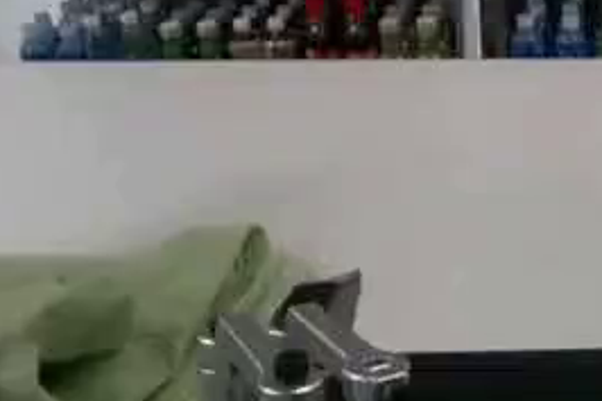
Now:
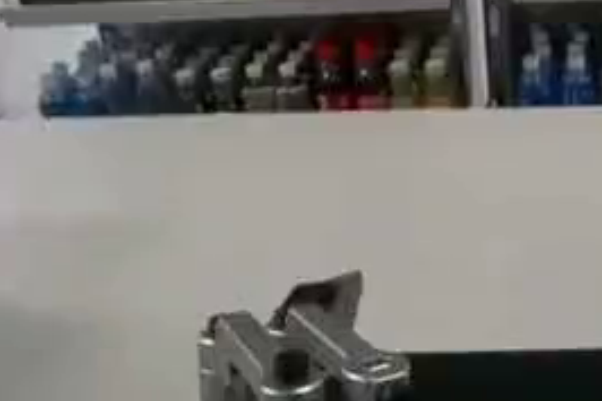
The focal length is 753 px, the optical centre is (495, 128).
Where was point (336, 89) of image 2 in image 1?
[324, 44]
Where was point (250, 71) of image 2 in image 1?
[237, 24]
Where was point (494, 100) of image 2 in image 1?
[488, 58]
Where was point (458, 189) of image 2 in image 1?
[444, 146]
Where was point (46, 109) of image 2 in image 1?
[27, 57]
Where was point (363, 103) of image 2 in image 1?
[353, 55]
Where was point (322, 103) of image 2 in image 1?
[311, 55]
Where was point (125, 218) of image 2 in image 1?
[96, 170]
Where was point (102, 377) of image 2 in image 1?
hidden
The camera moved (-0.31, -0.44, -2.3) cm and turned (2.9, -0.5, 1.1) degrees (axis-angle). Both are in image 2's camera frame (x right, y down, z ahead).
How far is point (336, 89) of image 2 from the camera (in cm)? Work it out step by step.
Match in image 1: (324, 44)
Lens distortion: small
With the camera's turn undone = (324, 44) rotated by (-2.9, 0.5, -1.1) degrees = (330, 86)
Parallax in x = 330 - 336 = -6 px, too small to triangulate
Depth: about 144.4 cm
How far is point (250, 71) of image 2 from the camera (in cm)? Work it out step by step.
Match in image 1: (237, 24)
Lens distortion: small
With the camera's turn undone = (237, 24) rotated by (-2.9, 0.5, -1.1) degrees = (244, 68)
Parallax in x = 244 - 250 = -6 px, too small to triangulate
Depth: about 145.8 cm
